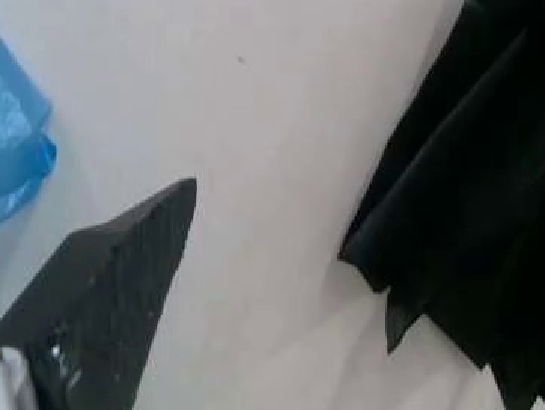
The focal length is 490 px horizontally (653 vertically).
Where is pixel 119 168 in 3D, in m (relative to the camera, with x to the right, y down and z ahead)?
(-0.161, -0.030, 0.556)

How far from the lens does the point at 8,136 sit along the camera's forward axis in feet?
1.68

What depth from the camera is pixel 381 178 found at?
1.629 feet

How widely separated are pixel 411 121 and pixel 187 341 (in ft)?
1.07

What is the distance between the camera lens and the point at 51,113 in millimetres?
549

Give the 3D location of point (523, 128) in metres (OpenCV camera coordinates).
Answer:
(0.234, -0.053, 0.426)

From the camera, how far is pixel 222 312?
58.6cm

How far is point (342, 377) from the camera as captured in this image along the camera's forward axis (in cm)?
59.5

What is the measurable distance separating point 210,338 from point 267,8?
0.29m

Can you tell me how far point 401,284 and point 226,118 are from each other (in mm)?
229

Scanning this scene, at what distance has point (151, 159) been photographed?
1.800ft

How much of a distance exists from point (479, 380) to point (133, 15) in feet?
1.65

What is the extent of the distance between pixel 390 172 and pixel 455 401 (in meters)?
0.26

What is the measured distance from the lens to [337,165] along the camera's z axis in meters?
0.53

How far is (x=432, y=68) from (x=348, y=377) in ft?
0.98

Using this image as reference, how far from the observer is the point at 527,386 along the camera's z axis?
536mm

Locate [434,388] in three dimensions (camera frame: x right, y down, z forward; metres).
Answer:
(0.202, 0.172, 0.587)

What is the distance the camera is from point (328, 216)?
543 millimetres
